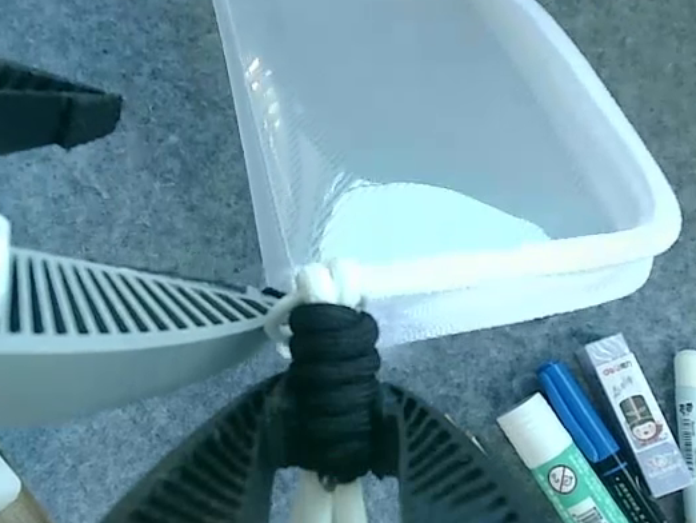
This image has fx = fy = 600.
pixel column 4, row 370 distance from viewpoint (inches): 3.4
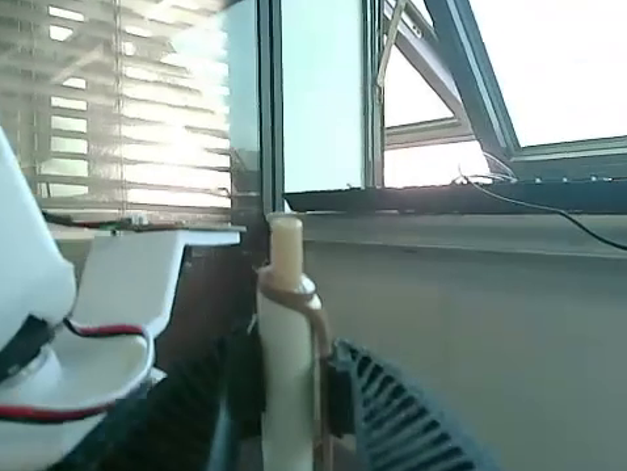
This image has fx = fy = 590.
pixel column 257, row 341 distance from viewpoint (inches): 4.9
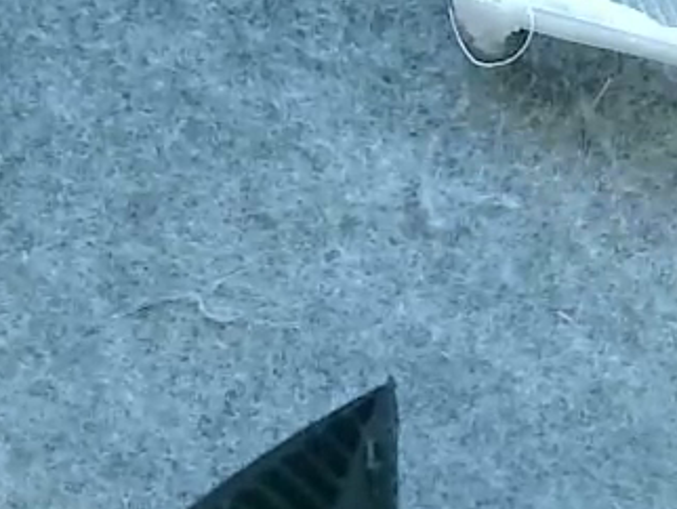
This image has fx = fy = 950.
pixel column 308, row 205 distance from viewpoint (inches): 7.7
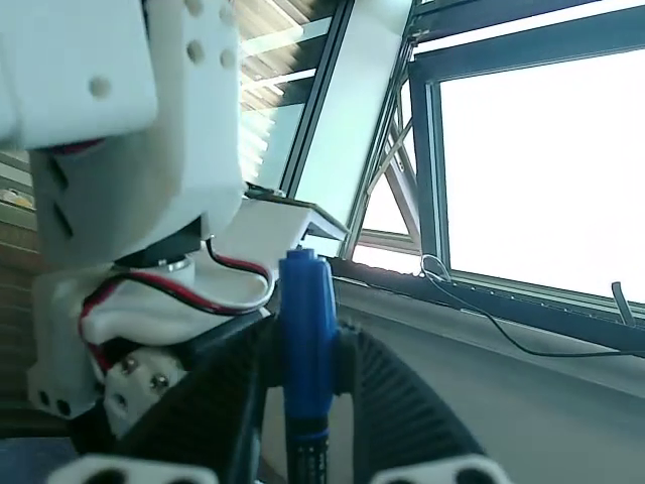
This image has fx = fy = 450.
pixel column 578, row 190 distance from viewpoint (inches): 28.4
